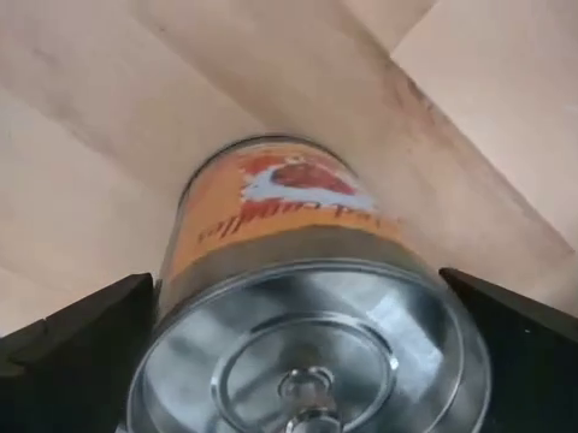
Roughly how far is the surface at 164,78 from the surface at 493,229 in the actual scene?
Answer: 14.6 centimetres
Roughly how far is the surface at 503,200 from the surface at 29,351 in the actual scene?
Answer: 17.1 centimetres
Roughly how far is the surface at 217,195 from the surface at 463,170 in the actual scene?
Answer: 10.2 centimetres
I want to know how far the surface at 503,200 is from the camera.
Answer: 16.6 centimetres
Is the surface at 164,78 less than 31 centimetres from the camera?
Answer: Yep
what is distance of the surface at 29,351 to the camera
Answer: 5.9 centimetres
